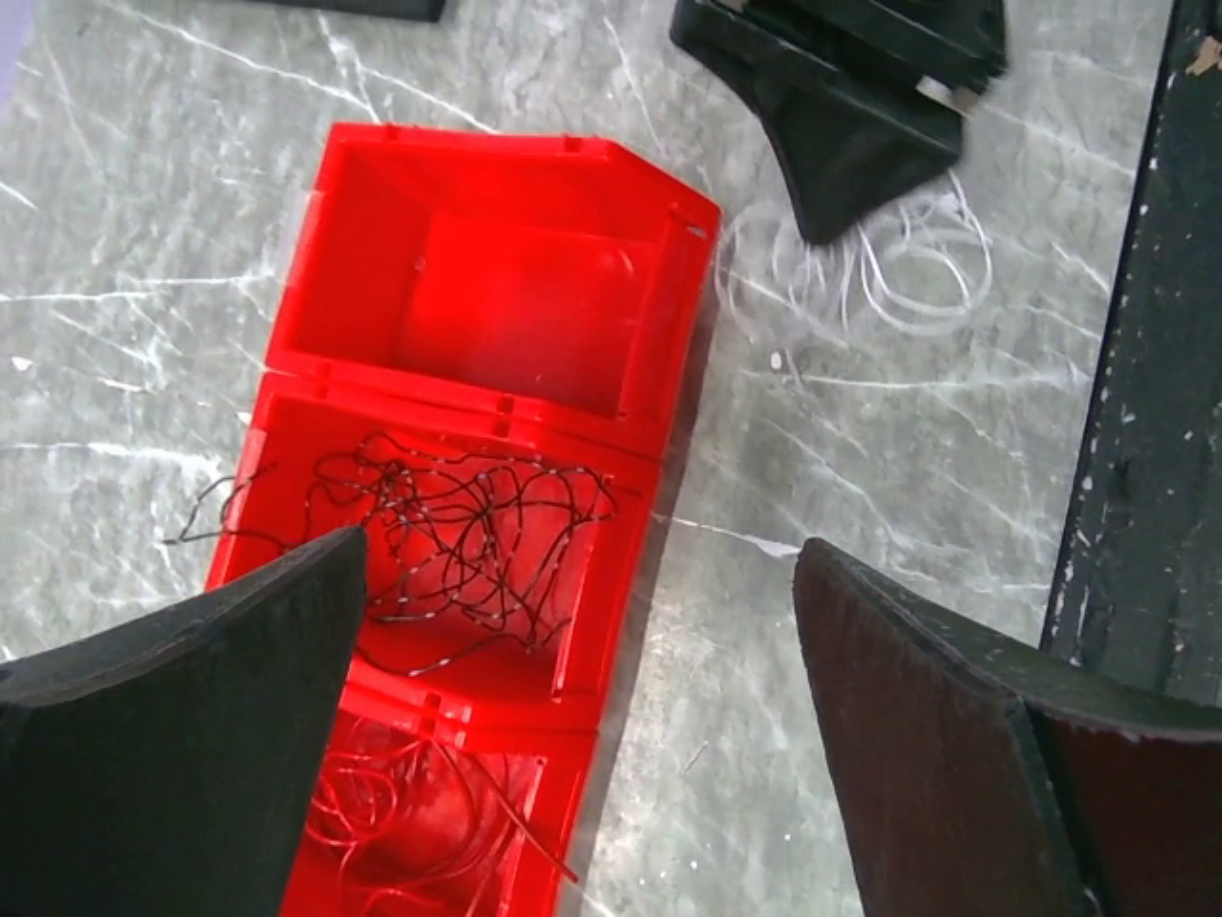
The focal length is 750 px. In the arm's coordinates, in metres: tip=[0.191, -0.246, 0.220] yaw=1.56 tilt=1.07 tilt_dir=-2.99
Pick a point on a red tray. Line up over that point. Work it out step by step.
Red tray: pixel (499, 276)
Where the gripper would land: (723, 574)
Error right in the image ≈ -0.115 m
Error up in the image ≈ 0.156 m
Image right, in the arm's axes = (cos(yaw), sin(yaw)) = (cos(1.56), sin(1.56)) = (0.011, 1.000)
Image up, in the arm's axes = (-sin(yaw), cos(yaw)) = (-1.000, 0.011)
Move = error right · image right + error up · image up = -0.115 · (0.011, 1.000) + 0.156 · (-1.000, 0.011) = (-0.157, -0.113) m
Goal = tip + move = (0.191, -0.246) + (-0.157, -0.113) = (0.034, -0.359) m
Distance to move = √((-0.157)² + (-0.113)²) = 0.193 m
Lined up already (within 0.02 m)? 0.193 ≥ 0.02, so no
